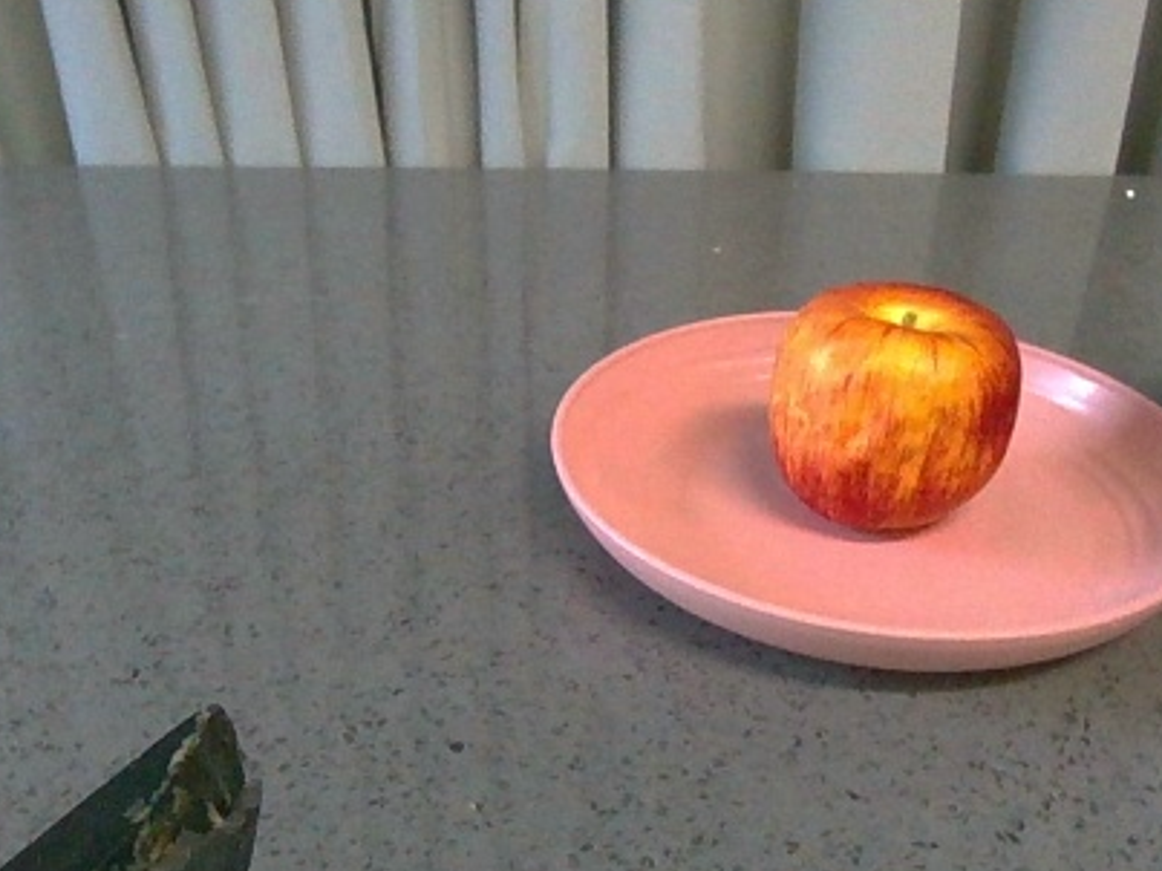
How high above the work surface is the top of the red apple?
6.9cm

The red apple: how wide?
6.6cm

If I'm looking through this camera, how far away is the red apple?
30.0cm

